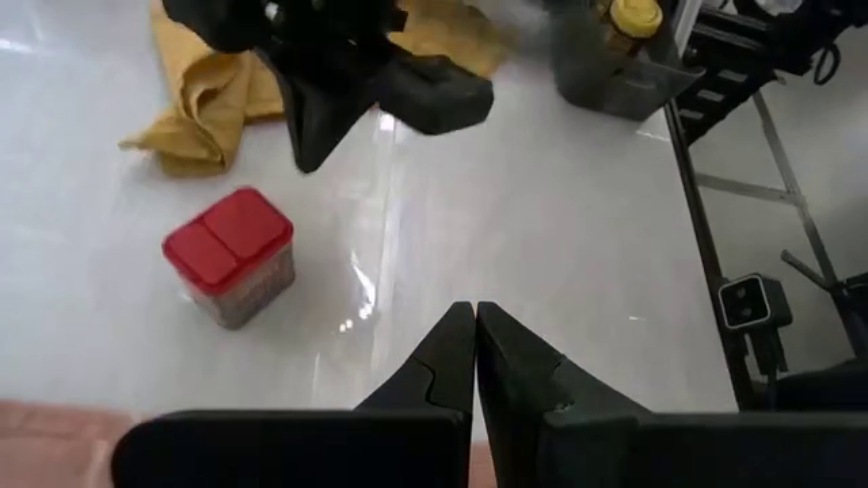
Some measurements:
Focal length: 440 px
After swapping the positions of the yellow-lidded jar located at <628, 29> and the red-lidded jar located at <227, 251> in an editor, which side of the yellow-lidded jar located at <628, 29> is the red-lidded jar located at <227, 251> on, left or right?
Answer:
right
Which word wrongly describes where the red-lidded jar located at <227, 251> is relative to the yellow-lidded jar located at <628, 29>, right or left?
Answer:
right
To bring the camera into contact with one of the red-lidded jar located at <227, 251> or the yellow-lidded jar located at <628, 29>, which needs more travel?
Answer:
the yellow-lidded jar
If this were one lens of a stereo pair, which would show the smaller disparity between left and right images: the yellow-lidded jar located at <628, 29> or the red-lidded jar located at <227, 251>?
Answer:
the yellow-lidded jar
